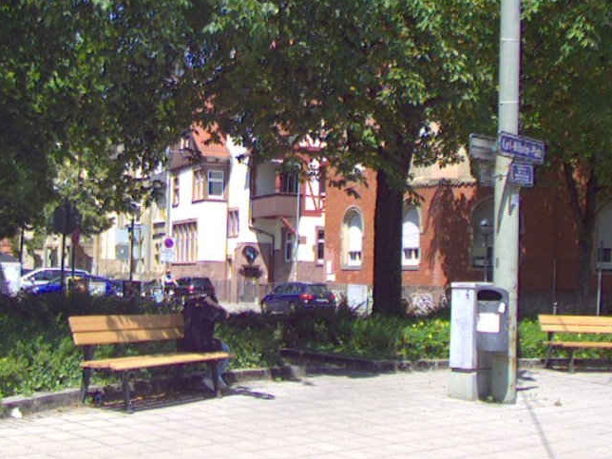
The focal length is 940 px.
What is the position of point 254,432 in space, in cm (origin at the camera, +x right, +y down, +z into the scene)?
(-44, 163, 785)

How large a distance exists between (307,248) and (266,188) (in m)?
5.18

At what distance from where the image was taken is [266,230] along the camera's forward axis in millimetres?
58794

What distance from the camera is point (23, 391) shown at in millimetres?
8229

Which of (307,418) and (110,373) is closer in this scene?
(307,418)

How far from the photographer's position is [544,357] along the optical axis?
51.8 ft

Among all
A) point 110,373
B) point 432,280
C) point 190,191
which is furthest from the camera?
point 190,191

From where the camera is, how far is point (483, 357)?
11.5 meters

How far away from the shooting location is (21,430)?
6.99 m

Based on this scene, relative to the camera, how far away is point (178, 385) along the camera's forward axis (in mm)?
10051

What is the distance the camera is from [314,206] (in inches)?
2217

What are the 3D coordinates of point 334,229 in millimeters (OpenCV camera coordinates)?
(1187, 22, 45195)

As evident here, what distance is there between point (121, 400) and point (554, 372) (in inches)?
309

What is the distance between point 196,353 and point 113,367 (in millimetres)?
1107

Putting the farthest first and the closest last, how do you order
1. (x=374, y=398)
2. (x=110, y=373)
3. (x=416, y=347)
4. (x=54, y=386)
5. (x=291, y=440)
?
(x=416, y=347), (x=374, y=398), (x=110, y=373), (x=54, y=386), (x=291, y=440)

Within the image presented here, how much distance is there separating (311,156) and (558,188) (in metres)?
22.6

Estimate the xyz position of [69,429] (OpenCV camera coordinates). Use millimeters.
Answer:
(-1891, 1541, 7312)

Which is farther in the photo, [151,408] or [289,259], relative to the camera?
[289,259]

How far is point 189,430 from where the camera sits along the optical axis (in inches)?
300

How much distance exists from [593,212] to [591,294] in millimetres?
2729

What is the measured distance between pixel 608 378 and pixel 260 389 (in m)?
6.19

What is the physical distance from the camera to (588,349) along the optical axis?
16682 mm

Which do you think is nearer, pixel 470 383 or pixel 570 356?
pixel 470 383
